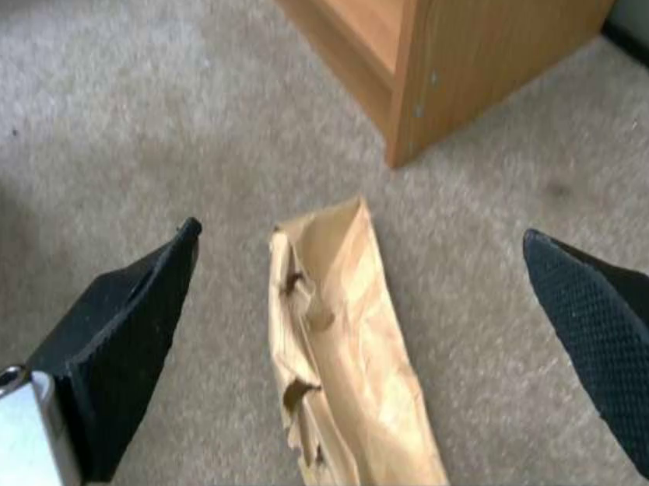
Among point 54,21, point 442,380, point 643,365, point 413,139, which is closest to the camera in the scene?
point 643,365

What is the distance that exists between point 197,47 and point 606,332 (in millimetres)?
437

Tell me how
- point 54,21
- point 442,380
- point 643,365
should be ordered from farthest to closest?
point 54,21 → point 442,380 → point 643,365

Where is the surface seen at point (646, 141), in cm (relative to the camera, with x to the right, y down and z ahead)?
(30.9, -7.4, 35.3)

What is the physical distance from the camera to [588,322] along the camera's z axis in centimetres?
9.0

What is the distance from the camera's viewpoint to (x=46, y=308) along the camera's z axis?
29.0 centimetres

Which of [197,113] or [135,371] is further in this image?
[197,113]

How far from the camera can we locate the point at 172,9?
0.460 meters

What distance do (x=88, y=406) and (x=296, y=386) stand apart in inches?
6.07

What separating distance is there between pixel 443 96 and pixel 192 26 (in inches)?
11.80

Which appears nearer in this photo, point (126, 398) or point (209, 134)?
point (126, 398)

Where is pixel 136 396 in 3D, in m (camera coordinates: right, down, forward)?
(-0.042, 0.026, 0.086)

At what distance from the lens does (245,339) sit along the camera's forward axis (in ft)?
0.918

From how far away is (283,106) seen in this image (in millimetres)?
382

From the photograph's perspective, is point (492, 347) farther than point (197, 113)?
No

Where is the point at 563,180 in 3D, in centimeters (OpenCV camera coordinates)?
(21.3, -4.2, 33.2)

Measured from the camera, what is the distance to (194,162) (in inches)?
13.88

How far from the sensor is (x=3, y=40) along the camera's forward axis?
0.438 meters

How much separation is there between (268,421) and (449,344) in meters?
0.132

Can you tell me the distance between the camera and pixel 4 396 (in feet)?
0.216

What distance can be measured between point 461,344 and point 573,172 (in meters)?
0.178

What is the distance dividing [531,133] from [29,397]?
1.300 feet

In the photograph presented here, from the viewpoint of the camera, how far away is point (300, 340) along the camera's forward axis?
22.9 centimetres
